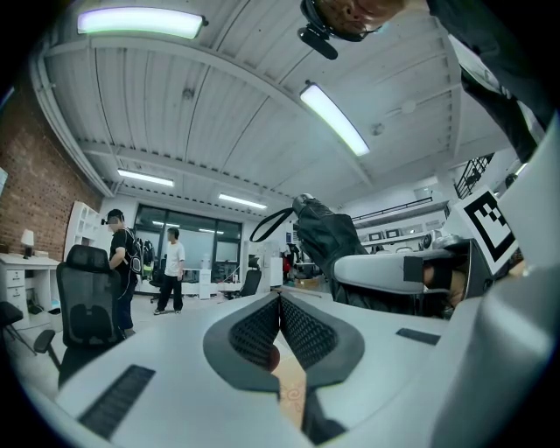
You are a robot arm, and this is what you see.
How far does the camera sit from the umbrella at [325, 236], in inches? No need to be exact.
6 inches from the camera.
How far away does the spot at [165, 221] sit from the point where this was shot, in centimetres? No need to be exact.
Approximately 335 centimetres.
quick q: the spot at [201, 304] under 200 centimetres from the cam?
no
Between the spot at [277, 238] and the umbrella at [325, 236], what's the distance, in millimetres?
About 5373 millimetres, straight-line.
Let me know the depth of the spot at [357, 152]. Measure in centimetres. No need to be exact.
Around 155 centimetres.
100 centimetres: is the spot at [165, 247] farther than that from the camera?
yes
